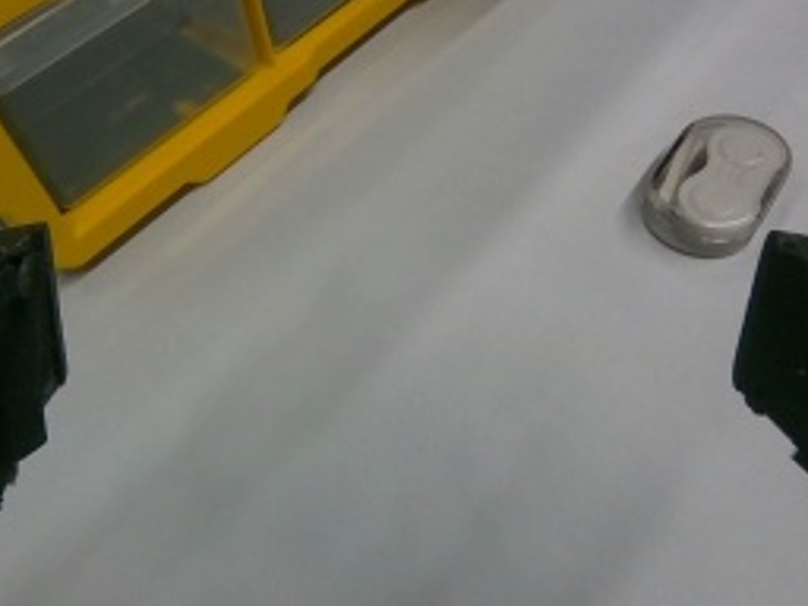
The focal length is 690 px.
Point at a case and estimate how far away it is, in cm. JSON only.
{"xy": [714, 184], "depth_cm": 25.5}
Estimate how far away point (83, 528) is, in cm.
22.3
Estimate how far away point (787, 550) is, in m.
0.19
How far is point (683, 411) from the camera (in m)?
0.22
